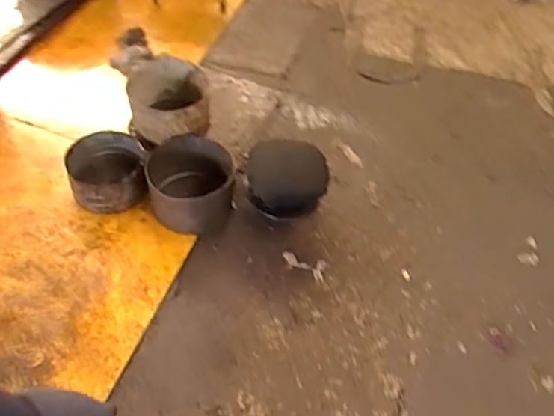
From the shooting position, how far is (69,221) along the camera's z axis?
1.690 m

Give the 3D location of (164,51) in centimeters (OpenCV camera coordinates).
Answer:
(-47.7, -66.2, 222.5)

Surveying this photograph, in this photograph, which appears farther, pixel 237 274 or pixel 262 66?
pixel 262 66

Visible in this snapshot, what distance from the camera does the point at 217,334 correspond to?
1.481 meters

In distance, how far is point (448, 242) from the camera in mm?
1694

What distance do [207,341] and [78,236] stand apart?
1.789ft

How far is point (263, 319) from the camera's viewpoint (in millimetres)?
1513

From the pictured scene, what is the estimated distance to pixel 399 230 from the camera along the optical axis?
174.0 cm

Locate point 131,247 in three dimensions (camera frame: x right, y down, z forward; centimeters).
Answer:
(-45.6, 12.3, 164.6)

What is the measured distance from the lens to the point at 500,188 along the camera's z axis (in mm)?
1849

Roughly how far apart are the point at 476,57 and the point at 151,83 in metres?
1.395

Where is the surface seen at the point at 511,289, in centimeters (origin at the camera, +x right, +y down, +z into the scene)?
(72.7, 25.3, 162.8)

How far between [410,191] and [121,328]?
103.4 cm

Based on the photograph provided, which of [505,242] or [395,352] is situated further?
[505,242]

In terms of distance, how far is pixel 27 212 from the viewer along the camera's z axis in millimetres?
1726

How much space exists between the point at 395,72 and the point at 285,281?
44.07 inches

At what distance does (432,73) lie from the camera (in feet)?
7.287

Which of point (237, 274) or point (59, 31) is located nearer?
point (237, 274)

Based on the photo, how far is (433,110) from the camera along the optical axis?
6.867 feet

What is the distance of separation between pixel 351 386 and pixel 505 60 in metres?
1.602

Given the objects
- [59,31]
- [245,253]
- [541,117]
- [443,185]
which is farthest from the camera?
[59,31]

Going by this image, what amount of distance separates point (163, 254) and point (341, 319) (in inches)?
22.81

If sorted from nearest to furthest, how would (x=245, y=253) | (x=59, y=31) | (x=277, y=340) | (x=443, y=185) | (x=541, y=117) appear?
1. (x=277, y=340)
2. (x=245, y=253)
3. (x=443, y=185)
4. (x=541, y=117)
5. (x=59, y=31)
